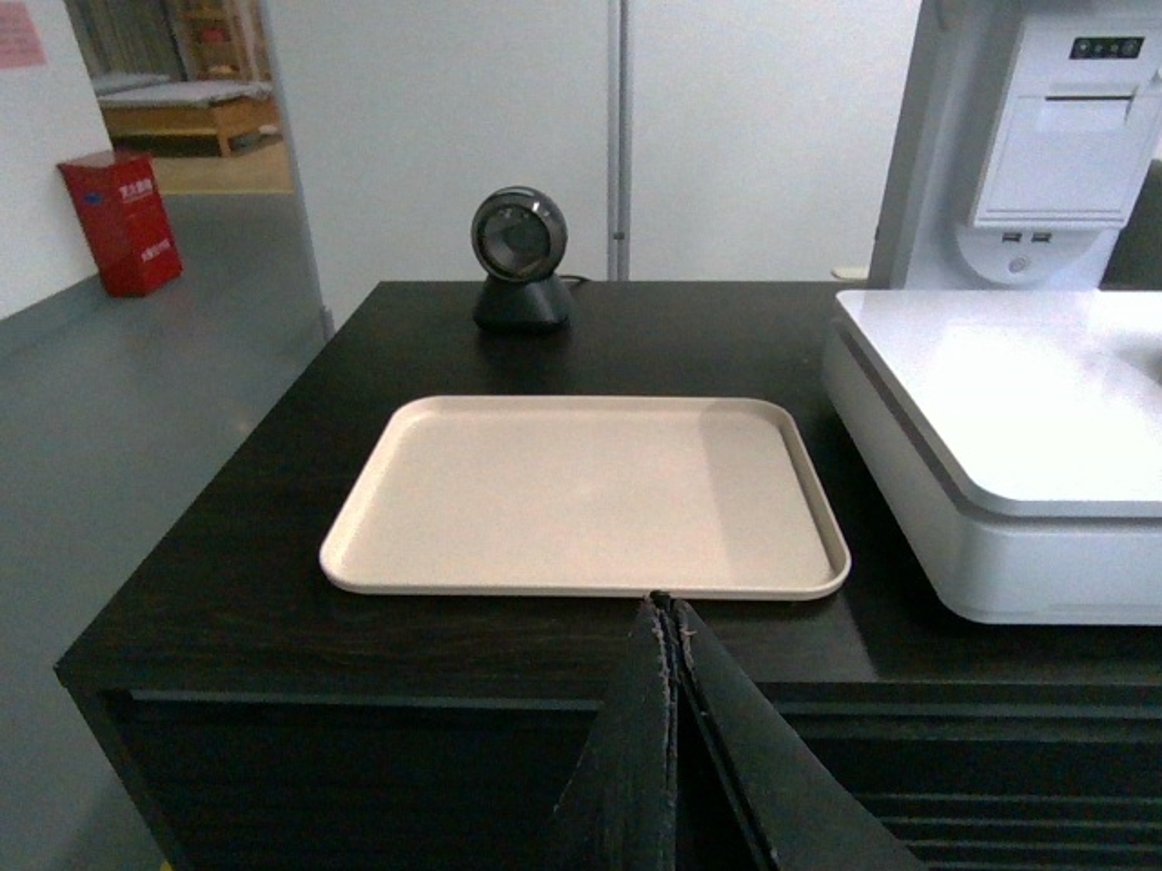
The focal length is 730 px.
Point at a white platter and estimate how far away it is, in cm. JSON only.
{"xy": [482, 494], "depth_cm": 49.1}
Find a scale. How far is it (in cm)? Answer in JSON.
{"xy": [1006, 525], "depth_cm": 34.0}
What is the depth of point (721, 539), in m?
0.44
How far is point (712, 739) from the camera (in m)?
0.07
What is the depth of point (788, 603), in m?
0.40
